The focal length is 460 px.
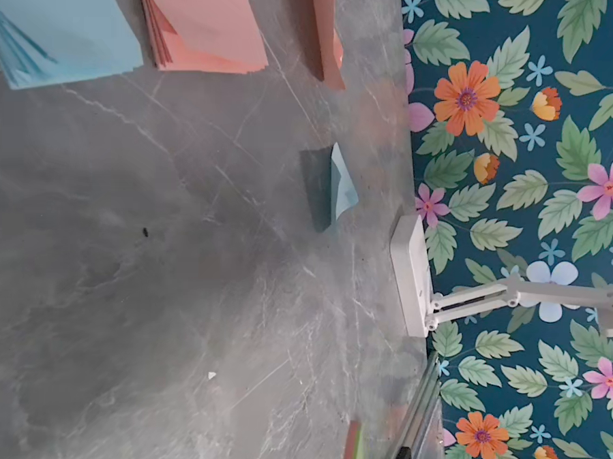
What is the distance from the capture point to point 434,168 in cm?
67.7

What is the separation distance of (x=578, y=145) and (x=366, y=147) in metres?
0.324

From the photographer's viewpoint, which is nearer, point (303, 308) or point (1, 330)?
point (1, 330)

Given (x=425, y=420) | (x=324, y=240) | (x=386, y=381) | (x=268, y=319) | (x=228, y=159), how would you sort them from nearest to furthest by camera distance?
(x=228, y=159), (x=268, y=319), (x=324, y=240), (x=386, y=381), (x=425, y=420)

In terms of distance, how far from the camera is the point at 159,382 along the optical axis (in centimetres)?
20.5

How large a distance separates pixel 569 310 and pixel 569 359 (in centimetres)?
7.5

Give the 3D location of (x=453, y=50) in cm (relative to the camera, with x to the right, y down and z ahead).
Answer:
(20.0, -22.1, 63.3)

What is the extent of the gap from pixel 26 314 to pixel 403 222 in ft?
1.438

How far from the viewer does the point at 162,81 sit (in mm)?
224

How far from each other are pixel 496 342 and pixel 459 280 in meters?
0.113

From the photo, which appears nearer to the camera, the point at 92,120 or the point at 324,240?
the point at 92,120

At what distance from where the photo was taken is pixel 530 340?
0.662 meters

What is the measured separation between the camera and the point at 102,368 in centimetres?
18.1

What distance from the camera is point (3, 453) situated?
147 millimetres

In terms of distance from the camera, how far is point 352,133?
430 mm

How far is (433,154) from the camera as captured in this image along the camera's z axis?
0.674 meters

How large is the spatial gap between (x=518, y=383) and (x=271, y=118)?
1.978 ft

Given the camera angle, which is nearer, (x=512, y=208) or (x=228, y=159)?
(x=228, y=159)

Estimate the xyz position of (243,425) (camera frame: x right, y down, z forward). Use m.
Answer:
(-0.036, 0.107, 0.256)

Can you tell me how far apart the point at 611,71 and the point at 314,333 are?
1.628 ft

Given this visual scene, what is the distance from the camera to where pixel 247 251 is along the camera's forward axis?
272 mm

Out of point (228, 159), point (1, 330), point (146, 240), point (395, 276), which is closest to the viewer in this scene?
point (1, 330)

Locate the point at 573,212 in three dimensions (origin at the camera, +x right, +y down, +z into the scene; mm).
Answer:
(368, -20, 602)
